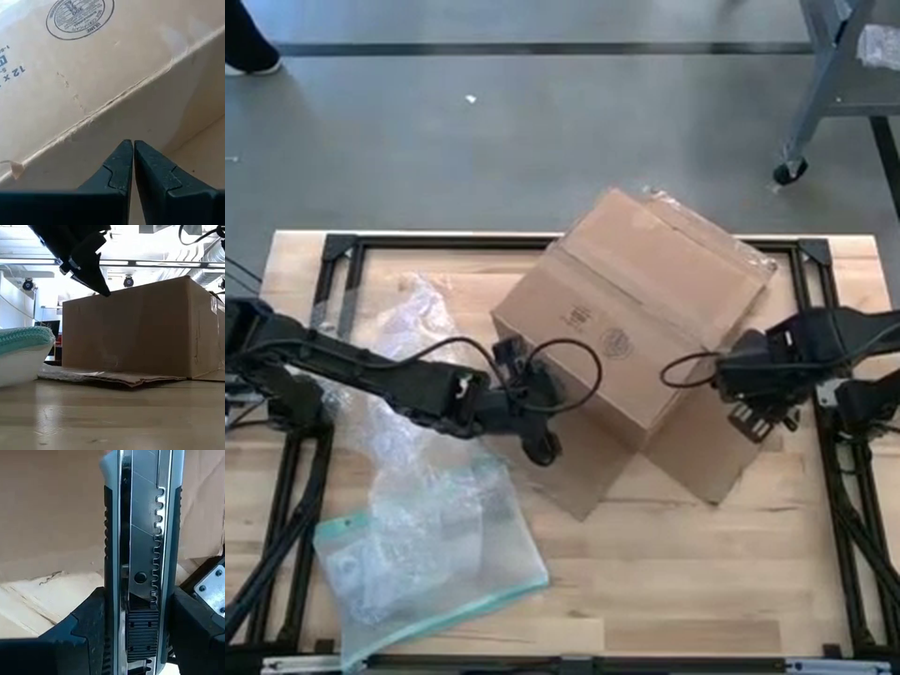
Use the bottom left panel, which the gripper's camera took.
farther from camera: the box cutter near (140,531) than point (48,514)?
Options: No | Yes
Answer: No
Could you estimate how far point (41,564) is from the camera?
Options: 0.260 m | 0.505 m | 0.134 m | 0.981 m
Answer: 0.260 m
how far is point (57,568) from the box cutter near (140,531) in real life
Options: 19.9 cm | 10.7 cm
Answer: 19.9 cm
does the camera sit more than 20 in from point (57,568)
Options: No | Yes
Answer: No
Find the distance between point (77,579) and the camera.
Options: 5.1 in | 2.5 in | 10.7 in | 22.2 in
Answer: 10.7 in
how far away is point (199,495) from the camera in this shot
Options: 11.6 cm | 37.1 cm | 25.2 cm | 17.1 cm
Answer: 25.2 cm
